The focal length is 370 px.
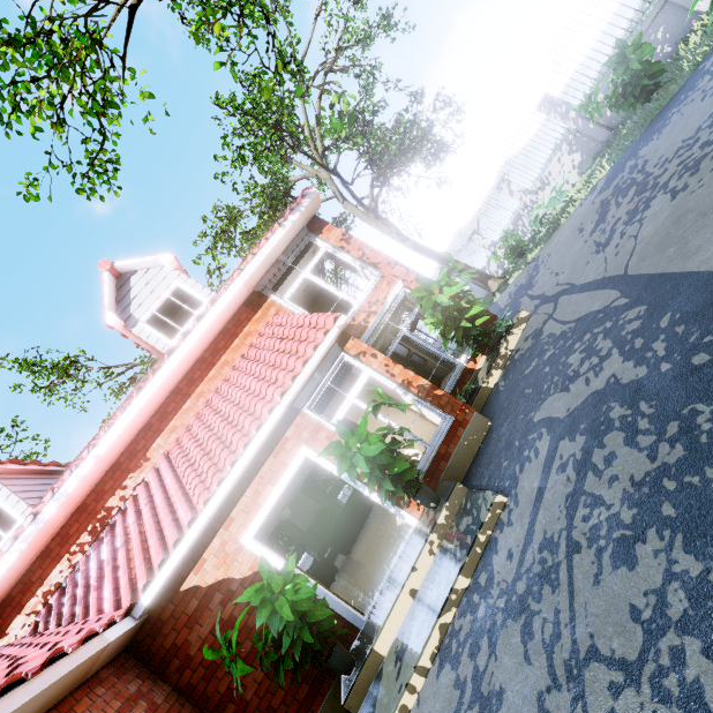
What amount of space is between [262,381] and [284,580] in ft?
11.6

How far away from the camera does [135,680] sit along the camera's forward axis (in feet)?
16.2

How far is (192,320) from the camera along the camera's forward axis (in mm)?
9150

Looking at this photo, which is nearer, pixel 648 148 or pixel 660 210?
pixel 660 210

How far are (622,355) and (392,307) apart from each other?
6.18m

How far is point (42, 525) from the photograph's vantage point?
7069 millimetres

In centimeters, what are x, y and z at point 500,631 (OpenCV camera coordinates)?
(118, 225, 303)

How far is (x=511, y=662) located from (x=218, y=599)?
4513 mm

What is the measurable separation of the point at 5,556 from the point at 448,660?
8.23 m

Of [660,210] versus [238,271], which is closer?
[660,210]

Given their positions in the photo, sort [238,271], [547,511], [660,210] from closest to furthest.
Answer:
[547,511], [660,210], [238,271]

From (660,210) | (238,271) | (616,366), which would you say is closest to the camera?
(616,366)

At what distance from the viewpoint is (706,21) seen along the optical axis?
8111mm

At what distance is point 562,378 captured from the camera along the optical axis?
4.76 meters

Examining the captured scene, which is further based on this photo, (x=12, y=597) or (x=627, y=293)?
(x=12, y=597)

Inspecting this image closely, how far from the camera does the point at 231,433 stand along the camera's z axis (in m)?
6.47

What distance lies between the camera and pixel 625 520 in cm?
246

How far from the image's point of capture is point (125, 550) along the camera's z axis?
6362 millimetres

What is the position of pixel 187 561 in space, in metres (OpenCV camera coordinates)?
(-2.61, 3.16, 5.68)

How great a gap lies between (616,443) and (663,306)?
1512 mm

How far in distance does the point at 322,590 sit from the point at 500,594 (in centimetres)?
323

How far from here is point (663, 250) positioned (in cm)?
415

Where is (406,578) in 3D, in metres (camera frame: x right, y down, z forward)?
(0.66, 2.92, 4.85)
